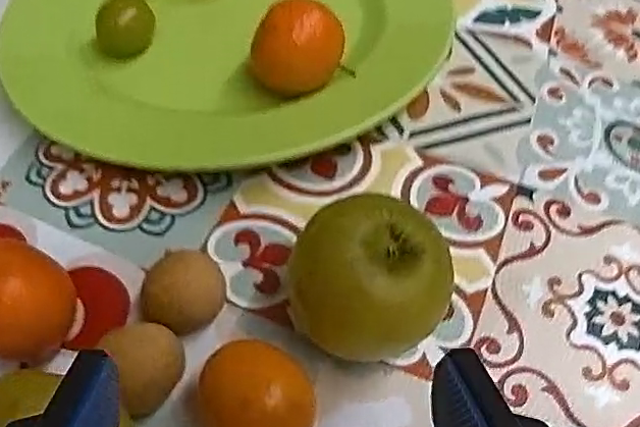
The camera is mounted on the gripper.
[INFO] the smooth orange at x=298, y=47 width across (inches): 1.4
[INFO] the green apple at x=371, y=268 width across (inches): 1.9
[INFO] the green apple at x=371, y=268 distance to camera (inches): 6.5
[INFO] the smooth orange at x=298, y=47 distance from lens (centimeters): 23.8
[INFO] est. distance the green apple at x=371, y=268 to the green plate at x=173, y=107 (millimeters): 129
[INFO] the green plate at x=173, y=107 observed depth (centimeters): 26.0
